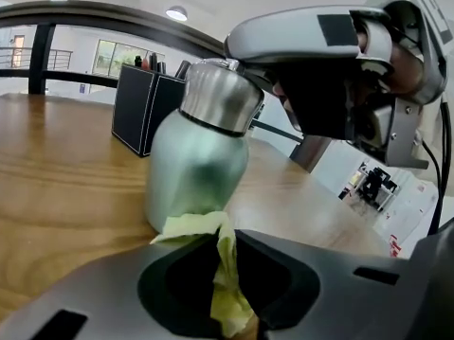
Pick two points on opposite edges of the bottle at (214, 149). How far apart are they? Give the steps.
Real span ~ 6.3 cm
Edge pixels: (155, 135), (248, 158)
Span in pixels = sqrt((248 - 155)**2 + (158 - 135)**2) = 96 px
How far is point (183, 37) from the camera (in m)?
0.36
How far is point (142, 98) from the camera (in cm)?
16.1
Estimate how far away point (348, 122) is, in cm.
10.5
